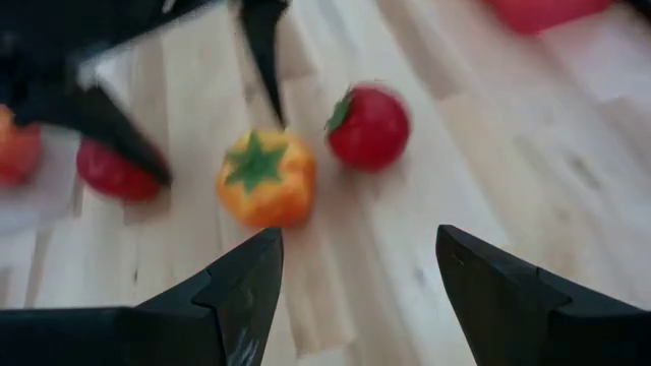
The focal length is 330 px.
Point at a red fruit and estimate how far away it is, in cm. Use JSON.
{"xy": [369, 128], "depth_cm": 24.3}
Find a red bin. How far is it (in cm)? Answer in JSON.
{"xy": [530, 15], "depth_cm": 31.9}
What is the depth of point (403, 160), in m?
0.29
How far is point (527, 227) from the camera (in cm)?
25.3
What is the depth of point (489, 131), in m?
0.29
